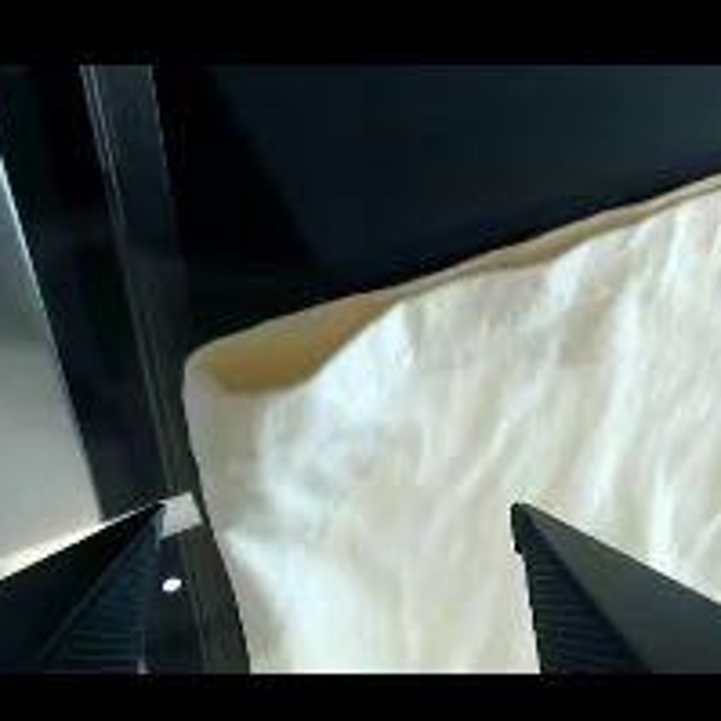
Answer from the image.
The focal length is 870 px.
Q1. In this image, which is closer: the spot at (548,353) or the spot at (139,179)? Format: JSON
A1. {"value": "spot at (139,179)"}

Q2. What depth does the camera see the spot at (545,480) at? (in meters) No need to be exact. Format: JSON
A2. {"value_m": 0.24}

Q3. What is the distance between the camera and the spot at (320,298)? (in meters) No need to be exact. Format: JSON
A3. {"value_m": 0.18}

